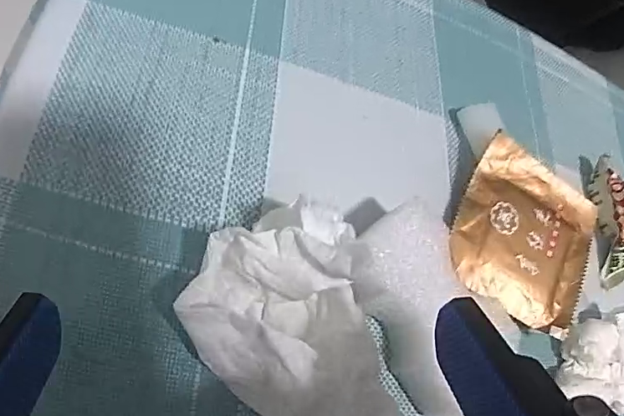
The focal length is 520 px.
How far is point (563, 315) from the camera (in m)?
0.16
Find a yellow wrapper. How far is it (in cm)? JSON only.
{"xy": [521, 233], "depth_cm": 17.0}
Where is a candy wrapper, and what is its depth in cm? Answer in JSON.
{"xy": [610, 191], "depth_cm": 20.3}
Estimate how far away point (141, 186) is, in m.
0.15
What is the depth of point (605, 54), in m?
0.51
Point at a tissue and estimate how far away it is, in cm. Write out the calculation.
Pixel: (270, 312)
Endpoints: (207, 366), (366, 324)
Span in the image = sqrt((366 - 207)^2 + (366 - 324)^2) = 164 px
Real span ≈ 4.1 cm
Distance from the camera = focal length * real span / span in the image = 520 * 4.1 / 164 = 13.0 cm
